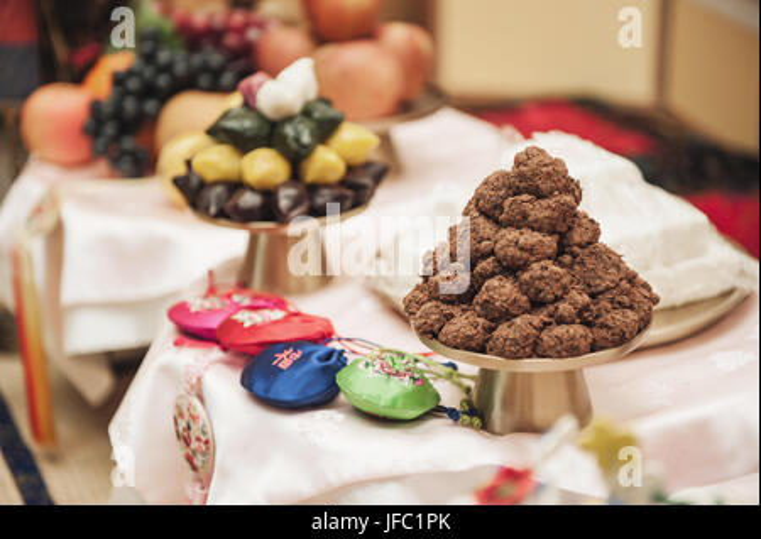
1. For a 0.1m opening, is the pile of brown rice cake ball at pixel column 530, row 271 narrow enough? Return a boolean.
False
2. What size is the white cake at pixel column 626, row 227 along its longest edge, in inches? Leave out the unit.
12.6
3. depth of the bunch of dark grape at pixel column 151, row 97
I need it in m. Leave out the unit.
1.903
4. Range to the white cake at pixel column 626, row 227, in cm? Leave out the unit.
127.4
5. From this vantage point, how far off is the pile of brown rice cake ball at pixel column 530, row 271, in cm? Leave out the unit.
111.8
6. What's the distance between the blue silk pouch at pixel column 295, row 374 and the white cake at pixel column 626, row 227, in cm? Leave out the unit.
31.9
